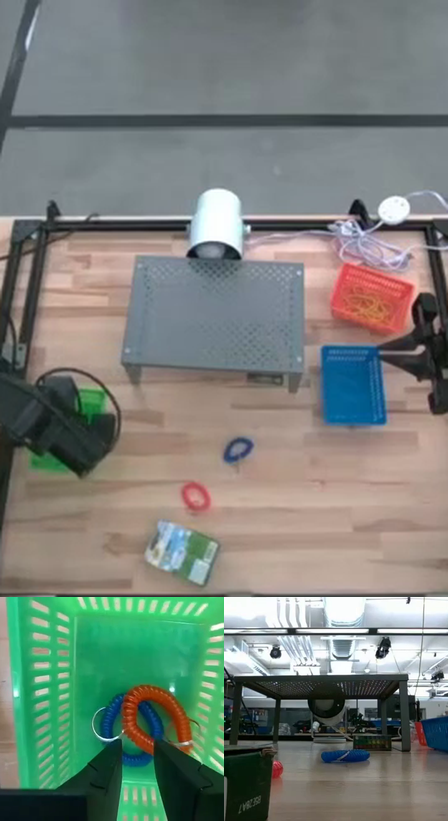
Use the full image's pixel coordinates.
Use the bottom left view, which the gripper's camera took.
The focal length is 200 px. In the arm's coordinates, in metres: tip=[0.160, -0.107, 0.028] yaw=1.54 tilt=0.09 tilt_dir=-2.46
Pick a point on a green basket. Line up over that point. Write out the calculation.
Green basket: at (41, 690)
Where the gripper would land: (138, 729)
Error right in the picture ≈ -0.054 m
Error up in the picture ≈ 0.028 m
Picture right, in the arm's axes = (cos(yaw), sin(yaw)) = (cos(1.54), sin(1.54)) = (0.031, 1.000)
Picture up, in the arm's axes = (-sin(yaw), cos(yaw)) = (-1.000, 0.031)
Move = error right × picture right + error up × picture up = -0.054 × (0.031, 1.000) + 0.028 × (-1.000, 0.031) = (-0.030, -0.053) m
Target = tip + move = (0.160, -0.107) + (-0.030, -0.053) = (0.130, -0.160) m
Distance to move = √((-0.030)² + (-0.053)²) = 0.061 m
Lined up already (within 0.02 m)? 0.061 ≥ 0.02, so no
